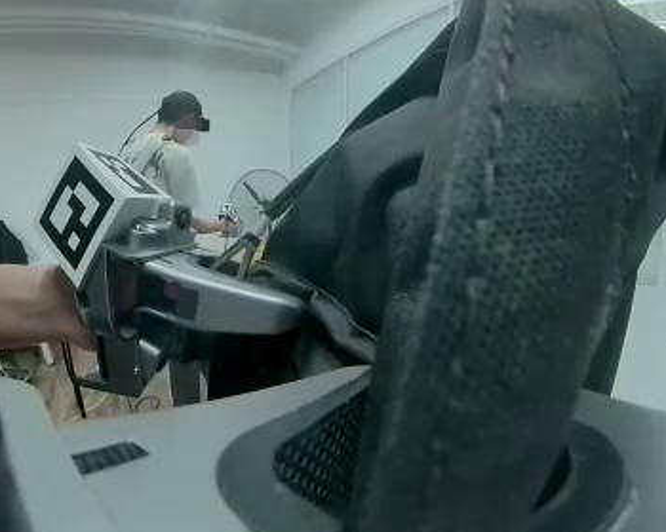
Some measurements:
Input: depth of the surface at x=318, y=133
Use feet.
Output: 8.4
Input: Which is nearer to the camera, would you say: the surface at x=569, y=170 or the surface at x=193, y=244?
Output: surface at x=569, y=170
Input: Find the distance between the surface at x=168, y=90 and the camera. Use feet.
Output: 8.4
